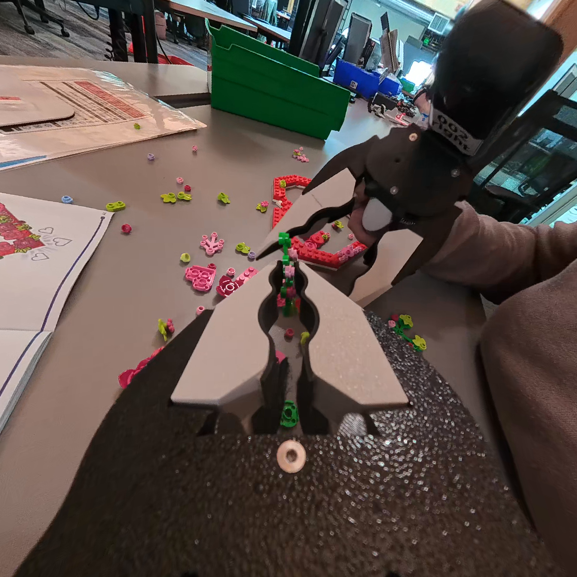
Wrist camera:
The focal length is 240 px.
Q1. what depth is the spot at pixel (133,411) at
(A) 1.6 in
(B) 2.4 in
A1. B

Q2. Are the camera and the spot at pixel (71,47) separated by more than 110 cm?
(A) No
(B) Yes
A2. B

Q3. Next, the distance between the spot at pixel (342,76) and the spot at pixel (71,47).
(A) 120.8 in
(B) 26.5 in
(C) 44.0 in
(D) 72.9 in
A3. A

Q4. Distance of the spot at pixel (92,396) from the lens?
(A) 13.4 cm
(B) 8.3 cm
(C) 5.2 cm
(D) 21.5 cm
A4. A

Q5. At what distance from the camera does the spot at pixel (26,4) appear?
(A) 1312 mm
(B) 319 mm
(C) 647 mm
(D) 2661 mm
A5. D

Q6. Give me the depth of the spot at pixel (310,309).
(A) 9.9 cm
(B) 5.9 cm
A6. A

